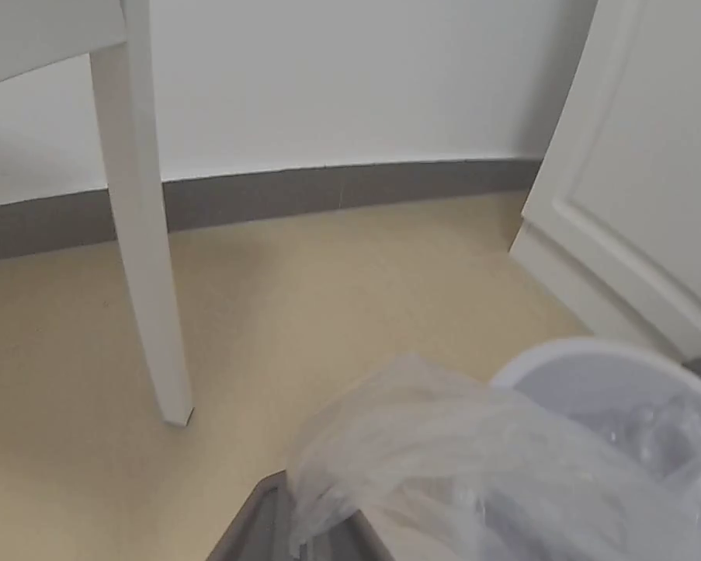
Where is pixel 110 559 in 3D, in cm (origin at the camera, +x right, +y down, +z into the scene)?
(-19.4, 23.9, 25.8)

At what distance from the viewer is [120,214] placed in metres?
0.222

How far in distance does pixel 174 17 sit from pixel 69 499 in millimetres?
560

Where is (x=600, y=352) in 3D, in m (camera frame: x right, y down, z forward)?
(0.142, 0.040, 0.209)

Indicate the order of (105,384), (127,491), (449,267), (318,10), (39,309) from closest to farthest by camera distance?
1. (127,491)
2. (105,384)
3. (39,309)
4. (318,10)
5. (449,267)

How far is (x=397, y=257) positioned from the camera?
673 mm

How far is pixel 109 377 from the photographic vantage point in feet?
1.289

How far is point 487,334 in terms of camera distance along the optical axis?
56.9 cm

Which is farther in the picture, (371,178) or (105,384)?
(371,178)

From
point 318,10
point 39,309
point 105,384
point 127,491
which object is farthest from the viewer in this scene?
point 318,10

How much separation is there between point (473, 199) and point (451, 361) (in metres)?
0.514

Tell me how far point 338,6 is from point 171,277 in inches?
18.72

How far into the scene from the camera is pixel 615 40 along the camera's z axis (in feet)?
1.482

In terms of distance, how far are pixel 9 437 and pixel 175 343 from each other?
227 mm

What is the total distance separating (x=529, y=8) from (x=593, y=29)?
23.6 centimetres

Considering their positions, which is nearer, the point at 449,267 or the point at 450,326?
the point at 450,326

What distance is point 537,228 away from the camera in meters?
0.674

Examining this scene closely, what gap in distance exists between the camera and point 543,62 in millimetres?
752

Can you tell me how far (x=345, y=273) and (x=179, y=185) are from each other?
292 mm

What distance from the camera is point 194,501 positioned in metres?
0.320

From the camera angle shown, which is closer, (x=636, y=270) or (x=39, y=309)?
(x=39, y=309)

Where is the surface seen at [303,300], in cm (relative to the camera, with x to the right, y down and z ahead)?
(-6.5, 2.7, 55.3)

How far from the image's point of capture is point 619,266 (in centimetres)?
53.8
